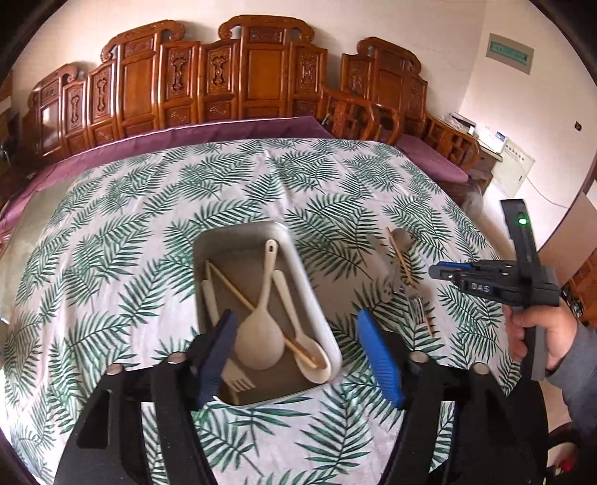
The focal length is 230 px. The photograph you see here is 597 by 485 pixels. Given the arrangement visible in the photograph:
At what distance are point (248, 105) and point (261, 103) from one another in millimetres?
72

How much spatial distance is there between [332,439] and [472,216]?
1989mm

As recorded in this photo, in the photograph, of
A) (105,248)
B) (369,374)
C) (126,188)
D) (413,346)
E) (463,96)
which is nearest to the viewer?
(369,374)

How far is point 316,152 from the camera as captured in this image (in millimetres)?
589

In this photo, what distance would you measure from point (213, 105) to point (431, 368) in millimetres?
1328

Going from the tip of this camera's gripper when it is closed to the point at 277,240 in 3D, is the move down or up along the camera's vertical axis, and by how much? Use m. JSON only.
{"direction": "up", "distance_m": 0.054}

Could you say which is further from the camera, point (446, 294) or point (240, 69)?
point (240, 69)

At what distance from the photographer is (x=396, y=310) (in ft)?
0.97

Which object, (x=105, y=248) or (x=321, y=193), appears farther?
(x=321, y=193)

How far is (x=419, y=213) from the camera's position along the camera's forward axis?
1.519 feet

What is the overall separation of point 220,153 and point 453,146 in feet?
4.60

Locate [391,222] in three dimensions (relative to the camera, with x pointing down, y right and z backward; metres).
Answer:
(-0.063, 0.184, -0.426)

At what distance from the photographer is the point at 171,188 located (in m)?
0.41

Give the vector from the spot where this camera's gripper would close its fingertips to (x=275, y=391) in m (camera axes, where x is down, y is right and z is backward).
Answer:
(0.110, -0.024, -0.079)

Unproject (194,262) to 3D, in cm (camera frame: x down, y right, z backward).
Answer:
(1.0, -12.0, -24.7)

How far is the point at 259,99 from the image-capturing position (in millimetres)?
1027

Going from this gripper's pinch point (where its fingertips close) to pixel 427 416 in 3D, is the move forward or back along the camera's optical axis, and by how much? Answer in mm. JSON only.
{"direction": "back", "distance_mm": 84}

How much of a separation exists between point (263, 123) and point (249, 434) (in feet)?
3.92

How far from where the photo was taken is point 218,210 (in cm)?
38.1

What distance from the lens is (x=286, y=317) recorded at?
0.884ft

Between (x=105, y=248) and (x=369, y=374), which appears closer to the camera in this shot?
(x=369, y=374)

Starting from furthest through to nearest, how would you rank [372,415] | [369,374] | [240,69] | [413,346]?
[240,69], [413,346], [369,374], [372,415]

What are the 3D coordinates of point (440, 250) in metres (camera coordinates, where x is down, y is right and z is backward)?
(-0.008, 0.284, -0.396)

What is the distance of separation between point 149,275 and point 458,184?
1411 mm

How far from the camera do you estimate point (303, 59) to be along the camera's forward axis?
3.067 feet

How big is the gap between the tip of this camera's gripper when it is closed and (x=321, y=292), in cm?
17.3

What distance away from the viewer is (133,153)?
29.11 inches
